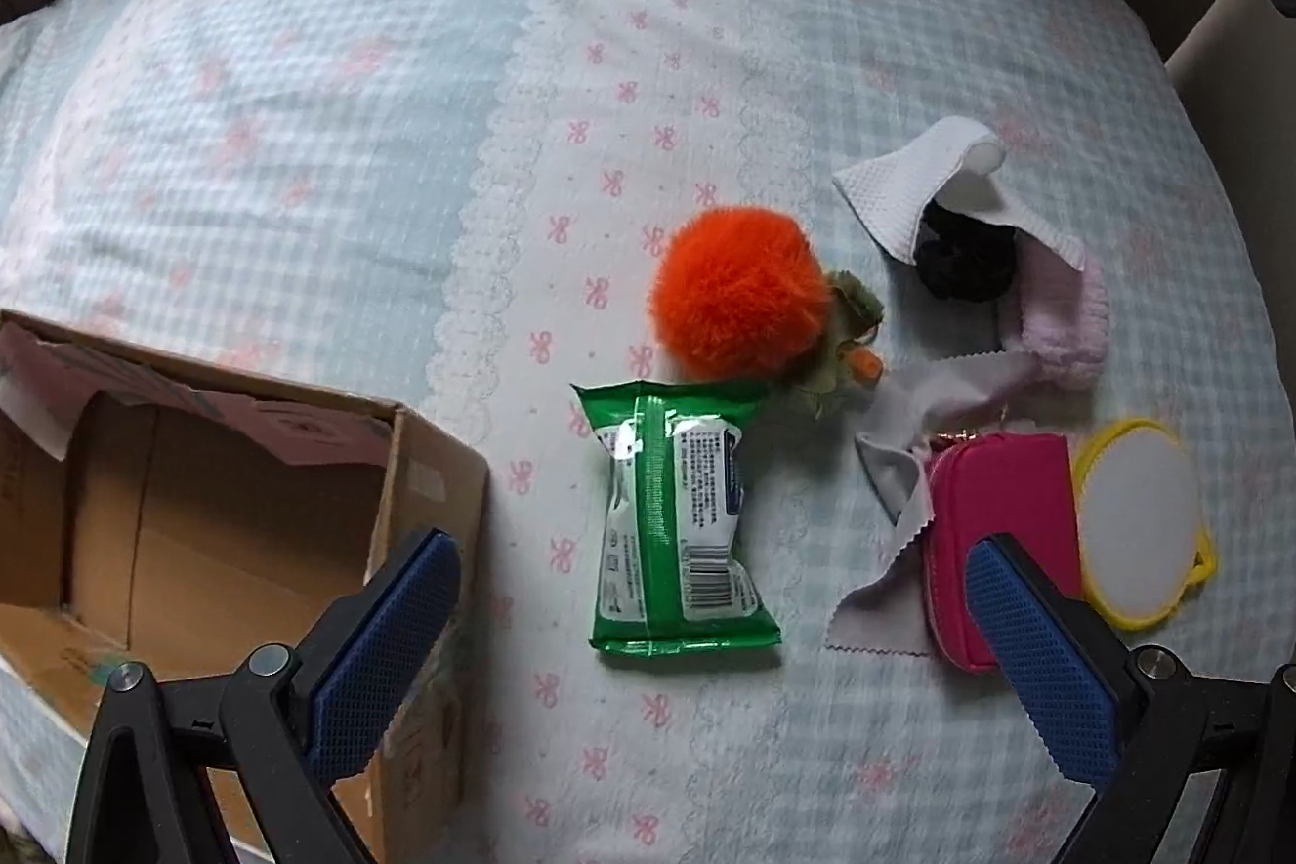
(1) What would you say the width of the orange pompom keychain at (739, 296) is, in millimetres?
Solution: 69 millimetres, roughly.
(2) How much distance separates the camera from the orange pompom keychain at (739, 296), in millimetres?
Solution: I'd say 220 millimetres.
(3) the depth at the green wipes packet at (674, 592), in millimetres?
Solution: The green wipes packet at (674, 592) sits about 213 millimetres away.
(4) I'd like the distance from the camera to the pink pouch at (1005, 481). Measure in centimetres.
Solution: 22.5 centimetres from the camera.
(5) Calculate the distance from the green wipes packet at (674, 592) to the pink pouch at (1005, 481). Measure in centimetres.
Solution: Best guess: 14.0 centimetres.
